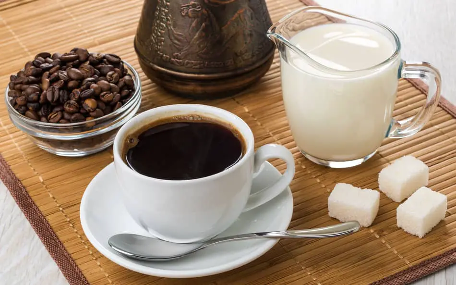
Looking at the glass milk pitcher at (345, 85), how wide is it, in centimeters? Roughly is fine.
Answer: 9 centimeters
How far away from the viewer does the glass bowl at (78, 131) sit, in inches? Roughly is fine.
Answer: 26 inches
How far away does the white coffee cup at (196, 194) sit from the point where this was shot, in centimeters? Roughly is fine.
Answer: 54 centimeters
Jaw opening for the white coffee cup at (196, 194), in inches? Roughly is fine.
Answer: 3 inches
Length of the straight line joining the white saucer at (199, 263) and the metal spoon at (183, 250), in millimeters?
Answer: 13 millimeters
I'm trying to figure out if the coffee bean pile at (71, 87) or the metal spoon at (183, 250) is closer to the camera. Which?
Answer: The metal spoon
